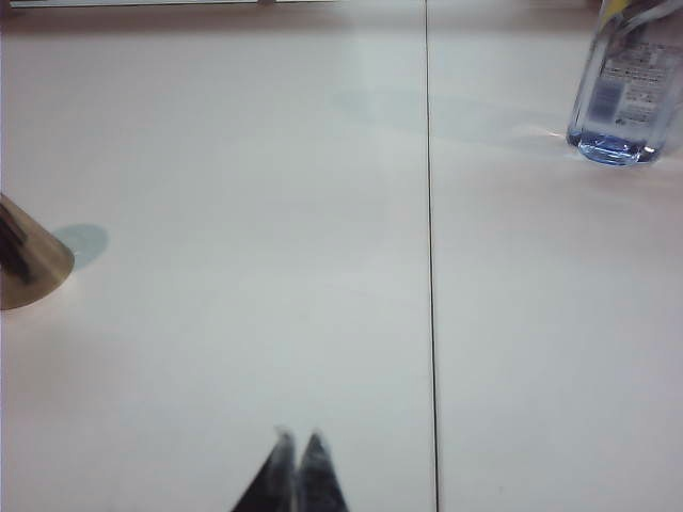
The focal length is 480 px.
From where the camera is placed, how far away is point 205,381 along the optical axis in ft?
0.73

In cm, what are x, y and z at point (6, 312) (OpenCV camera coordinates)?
(-18.0, 3.0, 25.7)

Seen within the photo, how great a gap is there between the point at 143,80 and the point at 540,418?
0.45m

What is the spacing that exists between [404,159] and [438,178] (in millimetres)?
32

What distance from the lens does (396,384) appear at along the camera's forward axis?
0.22 metres

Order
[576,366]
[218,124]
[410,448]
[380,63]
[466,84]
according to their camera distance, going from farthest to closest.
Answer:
[380,63] > [466,84] > [218,124] > [576,366] > [410,448]

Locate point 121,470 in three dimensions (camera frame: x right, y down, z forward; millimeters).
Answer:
(-90, 86, 194)

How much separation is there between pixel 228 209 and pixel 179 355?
114 millimetres

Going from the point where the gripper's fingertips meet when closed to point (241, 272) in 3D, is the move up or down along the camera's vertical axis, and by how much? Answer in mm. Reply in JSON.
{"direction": "up", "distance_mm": 27}

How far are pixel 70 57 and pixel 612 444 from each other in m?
0.59

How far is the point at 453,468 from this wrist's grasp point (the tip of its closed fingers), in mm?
117

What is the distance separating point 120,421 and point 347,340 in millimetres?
106

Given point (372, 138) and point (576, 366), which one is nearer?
point (576, 366)

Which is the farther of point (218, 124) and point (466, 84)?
point (466, 84)

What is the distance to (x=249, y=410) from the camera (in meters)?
0.21

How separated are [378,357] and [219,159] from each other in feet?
0.69

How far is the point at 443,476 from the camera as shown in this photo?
0.619 ft

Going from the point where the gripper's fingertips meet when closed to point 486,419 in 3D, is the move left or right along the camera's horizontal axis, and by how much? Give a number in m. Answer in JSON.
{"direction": "right", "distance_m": 0.067}

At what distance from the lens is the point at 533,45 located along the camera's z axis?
50.6 centimetres

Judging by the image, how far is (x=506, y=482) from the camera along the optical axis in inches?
7.33

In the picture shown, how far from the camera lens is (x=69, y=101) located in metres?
0.44

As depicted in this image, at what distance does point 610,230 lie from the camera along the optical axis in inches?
11.41

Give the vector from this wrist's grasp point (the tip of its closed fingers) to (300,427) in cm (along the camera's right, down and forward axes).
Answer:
(-1.1, 3.6, 10.9)

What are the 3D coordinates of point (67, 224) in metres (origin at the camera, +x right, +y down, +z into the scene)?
(-0.178, -0.019, 0.310)

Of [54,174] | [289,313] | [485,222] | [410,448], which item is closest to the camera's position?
[410,448]

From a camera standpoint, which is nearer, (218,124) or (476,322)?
(476,322)

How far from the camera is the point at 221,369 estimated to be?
22.7 cm
